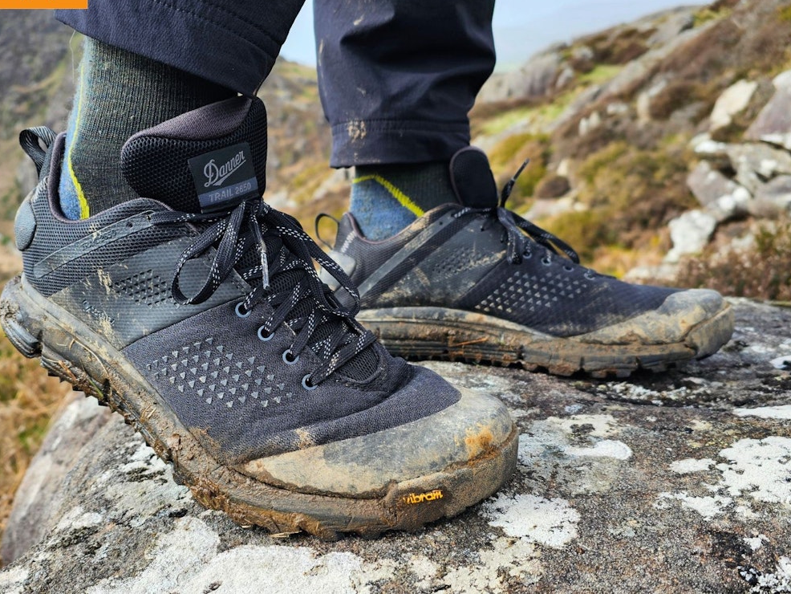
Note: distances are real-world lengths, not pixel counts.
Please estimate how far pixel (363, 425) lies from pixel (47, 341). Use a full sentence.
The actual distance between pixel (363, 425) and pixel (47, 341) is close to 18.8 cm.
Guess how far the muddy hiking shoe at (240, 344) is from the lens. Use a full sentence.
The camera sees the muddy hiking shoe at (240, 344) at a depth of 40.9 cm.
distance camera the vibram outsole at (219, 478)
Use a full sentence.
The vibram outsole at (219, 478) appears at a camera distance of 38.5 cm.
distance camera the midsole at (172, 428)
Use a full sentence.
The midsole at (172, 428) has a depth from the camera of 40.2 cm.
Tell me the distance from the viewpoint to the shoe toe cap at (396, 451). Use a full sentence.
Along the camera's viewing axis, the shoe toe cap at (396, 451) is 37.6 cm out.
